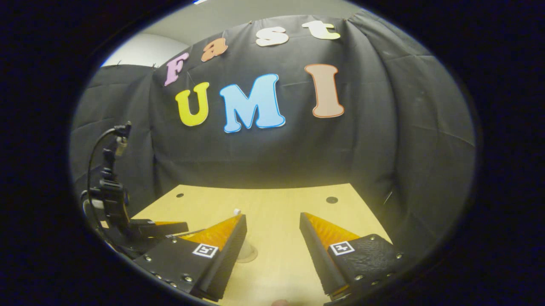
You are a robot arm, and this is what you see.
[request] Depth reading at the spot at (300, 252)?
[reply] Around 29.9 centimeters.
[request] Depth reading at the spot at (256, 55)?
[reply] Around 56.7 centimeters.
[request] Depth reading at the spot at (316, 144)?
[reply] Around 63.0 centimeters.
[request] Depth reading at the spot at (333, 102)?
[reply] Around 53.8 centimeters.
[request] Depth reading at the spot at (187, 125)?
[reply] Around 76.6 centimeters.
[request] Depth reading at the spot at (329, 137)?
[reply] Around 60.5 centimeters.
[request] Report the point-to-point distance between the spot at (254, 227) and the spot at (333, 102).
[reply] Around 67.8 centimeters.
